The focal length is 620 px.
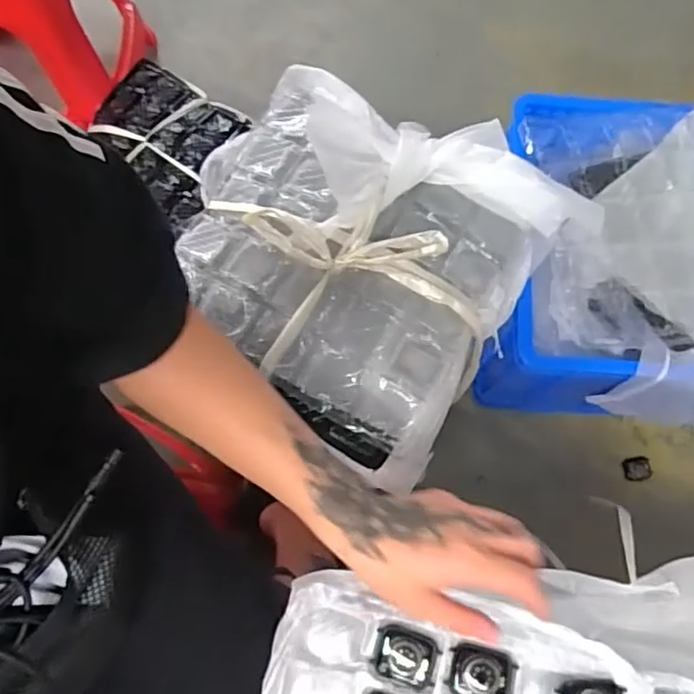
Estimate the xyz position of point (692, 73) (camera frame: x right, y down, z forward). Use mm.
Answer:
(695, -549, 1245)

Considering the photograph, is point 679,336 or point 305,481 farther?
point 679,336

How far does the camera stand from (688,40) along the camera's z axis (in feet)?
4.147

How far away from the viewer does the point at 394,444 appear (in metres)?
0.599

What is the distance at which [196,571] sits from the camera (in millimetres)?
486

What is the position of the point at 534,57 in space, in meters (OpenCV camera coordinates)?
(0.394, -0.609, 1.304)

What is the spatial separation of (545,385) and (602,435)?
19.8 centimetres

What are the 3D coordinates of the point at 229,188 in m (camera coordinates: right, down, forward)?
(-0.129, -0.173, 0.678)

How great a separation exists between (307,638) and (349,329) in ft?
0.933

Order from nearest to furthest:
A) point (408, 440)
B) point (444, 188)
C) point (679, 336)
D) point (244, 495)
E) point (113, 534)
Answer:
point (113, 534)
point (408, 440)
point (444, 188)
point (679, 336)
point (244, 495)

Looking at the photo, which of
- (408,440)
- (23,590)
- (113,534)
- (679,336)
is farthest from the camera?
(679,336)

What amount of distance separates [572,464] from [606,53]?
886mm

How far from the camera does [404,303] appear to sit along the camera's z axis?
25.20 inches

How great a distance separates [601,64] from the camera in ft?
4.304

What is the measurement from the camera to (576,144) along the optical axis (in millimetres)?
830

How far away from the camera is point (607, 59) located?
1.309 meters

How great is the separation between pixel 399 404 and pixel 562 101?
0.541 meters

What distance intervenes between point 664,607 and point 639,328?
1.195 feet

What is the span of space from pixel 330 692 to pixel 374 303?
0.346 m

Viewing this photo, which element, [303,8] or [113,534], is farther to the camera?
[303,8]

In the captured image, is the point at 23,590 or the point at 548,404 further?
the point at 548,404

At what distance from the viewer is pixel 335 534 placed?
41.5 cm

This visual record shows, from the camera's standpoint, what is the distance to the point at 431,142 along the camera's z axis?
686mm
